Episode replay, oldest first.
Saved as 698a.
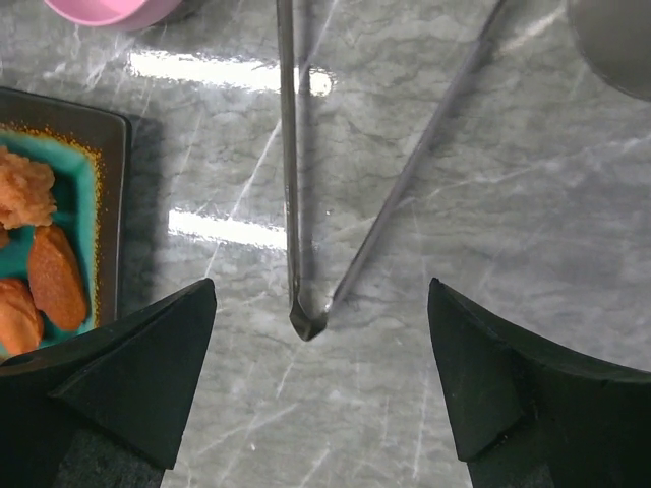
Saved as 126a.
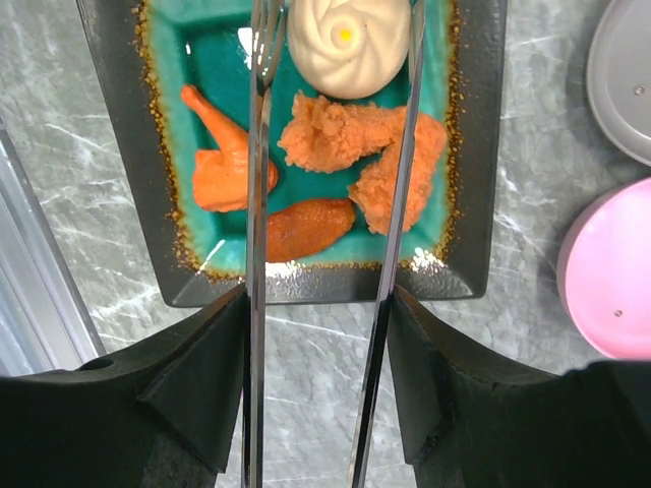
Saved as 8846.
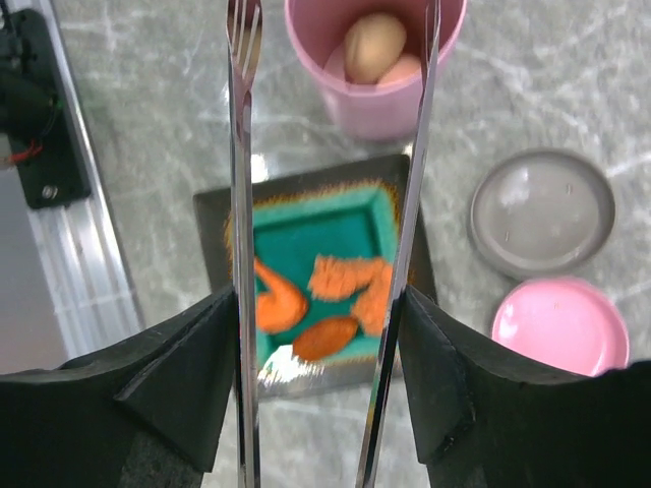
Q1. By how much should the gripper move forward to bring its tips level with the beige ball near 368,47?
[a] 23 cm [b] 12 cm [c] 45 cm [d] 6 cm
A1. [a] 23 cm

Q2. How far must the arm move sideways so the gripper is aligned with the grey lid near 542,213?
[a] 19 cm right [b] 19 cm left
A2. [a] 19 cm right

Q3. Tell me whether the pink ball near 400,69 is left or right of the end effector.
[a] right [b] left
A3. [a] right

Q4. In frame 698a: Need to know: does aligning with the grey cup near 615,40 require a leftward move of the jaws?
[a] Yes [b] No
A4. [b] No

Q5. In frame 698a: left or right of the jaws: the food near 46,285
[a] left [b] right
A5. [a] left

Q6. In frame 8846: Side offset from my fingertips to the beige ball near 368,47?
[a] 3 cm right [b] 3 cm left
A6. [a] 3 cm right

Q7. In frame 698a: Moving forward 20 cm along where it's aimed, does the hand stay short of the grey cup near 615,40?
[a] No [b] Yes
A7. [a] No

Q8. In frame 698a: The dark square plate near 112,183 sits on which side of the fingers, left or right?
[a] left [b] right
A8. [a] left

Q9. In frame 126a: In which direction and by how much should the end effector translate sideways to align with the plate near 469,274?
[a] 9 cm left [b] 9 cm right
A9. [b] 9 cm right

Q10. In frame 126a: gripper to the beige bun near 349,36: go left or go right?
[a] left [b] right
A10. [b] right

